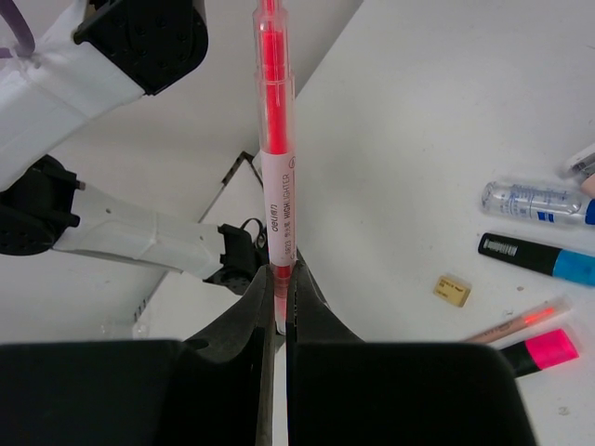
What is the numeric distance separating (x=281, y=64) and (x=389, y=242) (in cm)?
42.1

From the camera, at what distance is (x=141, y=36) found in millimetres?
217

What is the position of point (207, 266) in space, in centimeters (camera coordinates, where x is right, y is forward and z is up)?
(-12.1, 48.5, -5.3)

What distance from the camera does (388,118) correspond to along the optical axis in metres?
0.54

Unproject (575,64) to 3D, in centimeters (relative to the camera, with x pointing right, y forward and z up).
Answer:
(28.1, 37.0, 16.4)

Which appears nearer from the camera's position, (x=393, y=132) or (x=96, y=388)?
(x=96, y=388)

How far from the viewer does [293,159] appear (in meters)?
0.10

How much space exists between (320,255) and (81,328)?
0.82 m

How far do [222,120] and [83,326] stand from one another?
2.378ft

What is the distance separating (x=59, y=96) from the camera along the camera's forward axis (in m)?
0.25

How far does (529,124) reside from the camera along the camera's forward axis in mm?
388

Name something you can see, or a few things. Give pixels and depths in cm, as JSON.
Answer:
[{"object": "pen", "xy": [277, 140], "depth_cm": 9.7}]

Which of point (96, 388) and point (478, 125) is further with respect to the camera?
point (478, 125)

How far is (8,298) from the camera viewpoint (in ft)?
2.83

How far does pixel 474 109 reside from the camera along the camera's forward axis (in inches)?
17.27

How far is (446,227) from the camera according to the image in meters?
0.43

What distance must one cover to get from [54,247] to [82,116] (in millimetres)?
178
